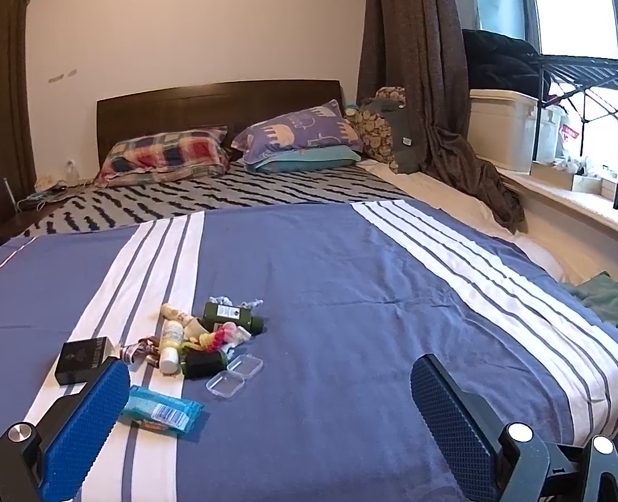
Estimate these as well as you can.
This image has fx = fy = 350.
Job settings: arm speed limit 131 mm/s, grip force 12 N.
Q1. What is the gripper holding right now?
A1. The gripper is not holding anything; its jaws are open.

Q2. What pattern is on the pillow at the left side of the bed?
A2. A plaid check pattern

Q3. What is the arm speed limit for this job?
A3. The arm speed limit is 131 mm/s.

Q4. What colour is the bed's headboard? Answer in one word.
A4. Brown

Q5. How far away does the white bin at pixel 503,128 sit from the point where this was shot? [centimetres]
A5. 116.3

